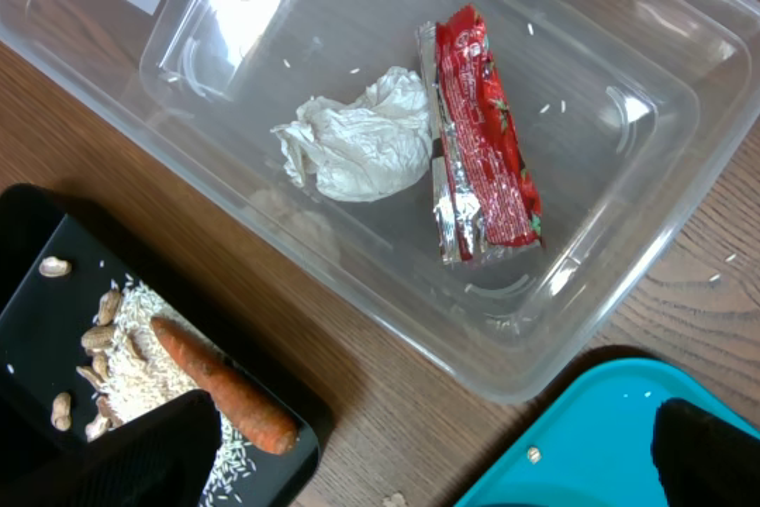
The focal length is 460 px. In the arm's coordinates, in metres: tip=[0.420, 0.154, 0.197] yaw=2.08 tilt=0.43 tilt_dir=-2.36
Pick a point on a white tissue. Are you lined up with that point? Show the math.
White tissue: at (356, 142)
Going straight down, the gripper lands at: (473, 295)
Error right in the picture ≈ -0.062 m
Error up in the picture ≈ 0.087 m
Picture right, in the arm's axes = (cos(yaw), sin(yaw)) = (cos(2.08), sin(2.08)) = (-0.487, 0.873)
Picture up, in the arm's axes = (-sin(yaw), cos(yaw)) = (-0.873, -0.487)
Move = error right × picture right + error up × picture up = -0.062 × (-0.487, 0.873) + 0.087 × (-0.873, -0.487) = (-0.046, -0.096) m
Goal = tip + move = (0.420, 0.154) + (-0.046, -0.096) = (0.374, 0.058) m
Distance to move = √((-0.046)² + (-0.096)²) = 0.106 m
Lined up (within 0.02 m)? 0.106 ≥ 0.02, so no
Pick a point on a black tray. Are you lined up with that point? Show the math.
Black tray: at (40, 309)
Going straight down, the gripper lands at: (473, 295)
Error right in the picture ≈ -0.320 m
Error up in the picture ≈ -0.019 m
Picture right, in the arm's axes = (cos(yaw), sin(yaw)) = (cos(2.08), sin(2.08)) = (-0.487, 0.873)
Picture up, in the arm's axes = (-sin(yaw), cos(yaw)) = (-0.873, -0.487)
Move = error right × picture right + error up × picture up = -0.320 × (-0.487, 0.873) + (-0.019) × (-0.873, -0.487) = (0.172, -0.270) m
Goal = tip + move = (0.420, 0.154) + (0.172, -0.270) = (0.592, -0.116) m
Distance to move = √(0.172² + (-0.270)²) = 0.320 m
Lined up (within 0.02 m)? 0.320 ≥ 0.02, so no
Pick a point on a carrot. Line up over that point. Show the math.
Carrot: at (265, 424)
Going straight down, the gripper lands at: (473, 295)
Error right in the picture ≈ -0.130 m
Error up in the picture ≈ -0.082 m
Picture right, in the arm's axes = (cos(yaw), sin(yaw)) = (cos(2.08), sin(2.08)) = (-0.487, 0.873)
Picture up, in the arm's axes = (-sin(yaw), cos(yaw)) = (-0.873, -0.487)
Move = error right × picture right + error up × picture up = -0.130 × (-0.487, 0.873) + (-0.082) × (-0.873, -0.487) = (0.135, -0.074) m
Goal = tip + move = (0.420, 0.154) + (0.135, -0.074) = (0.555, 0.080) m
Distance to move = √(0.135² + (-0.074)²) = 0.154 m
Lined up already (within 0.02 m)? 0.154 ≥ 0.02, so no
